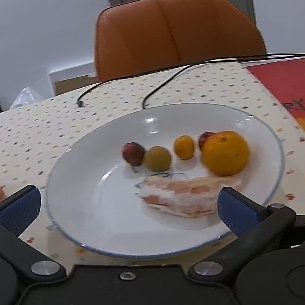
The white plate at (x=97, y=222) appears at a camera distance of 23 centimetres.
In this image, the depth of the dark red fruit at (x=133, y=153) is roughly 28 centimetres.
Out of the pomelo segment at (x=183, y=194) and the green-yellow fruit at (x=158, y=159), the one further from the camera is the green-yellow fruit.
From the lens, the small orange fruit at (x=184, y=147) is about 27 centimetres away.
